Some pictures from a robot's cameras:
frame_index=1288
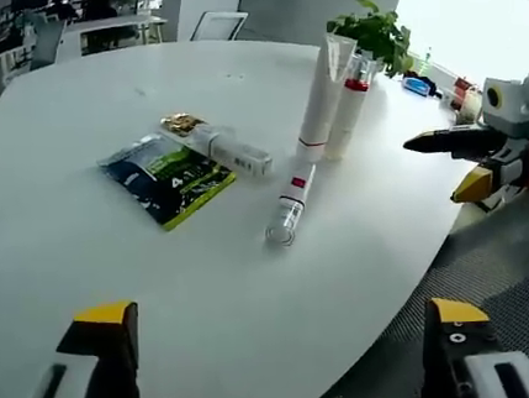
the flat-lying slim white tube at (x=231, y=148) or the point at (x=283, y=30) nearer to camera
The flat-lying slim white tube at (x=231, y=148).
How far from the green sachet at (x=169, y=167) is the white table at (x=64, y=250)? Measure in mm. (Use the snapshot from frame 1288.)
169 millimetres.
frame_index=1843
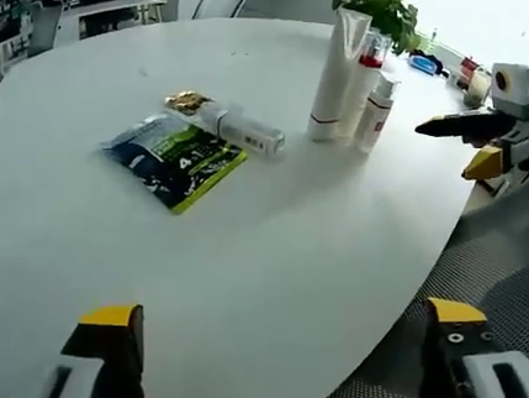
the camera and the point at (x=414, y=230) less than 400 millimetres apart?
Yep.
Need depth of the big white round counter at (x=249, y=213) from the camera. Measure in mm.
258 millimetres.
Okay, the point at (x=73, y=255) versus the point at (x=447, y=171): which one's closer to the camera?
The point at (x=73, y=255).
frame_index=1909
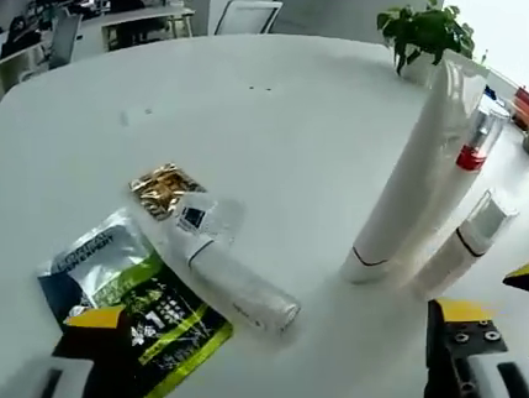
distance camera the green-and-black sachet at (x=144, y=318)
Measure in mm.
168 millimetres.
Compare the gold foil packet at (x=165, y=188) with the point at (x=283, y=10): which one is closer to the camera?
The gold foil packet at (x=165, y=188).
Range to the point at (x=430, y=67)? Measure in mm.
636 millimetres.
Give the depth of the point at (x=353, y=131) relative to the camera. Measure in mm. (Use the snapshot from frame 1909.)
393 millimetres.
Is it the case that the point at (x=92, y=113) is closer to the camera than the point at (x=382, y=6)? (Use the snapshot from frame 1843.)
Yep.
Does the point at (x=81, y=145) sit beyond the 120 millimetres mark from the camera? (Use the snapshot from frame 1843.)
Yep.
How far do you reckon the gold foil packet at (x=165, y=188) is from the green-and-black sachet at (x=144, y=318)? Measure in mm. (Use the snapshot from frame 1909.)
141 millimetres.
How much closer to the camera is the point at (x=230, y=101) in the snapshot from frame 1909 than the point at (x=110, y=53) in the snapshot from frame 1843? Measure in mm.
120 millimetres.
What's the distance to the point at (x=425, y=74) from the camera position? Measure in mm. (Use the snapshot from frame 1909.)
669 millimetres.
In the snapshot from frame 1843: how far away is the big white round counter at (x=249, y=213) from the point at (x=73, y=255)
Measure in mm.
181 millimetres.
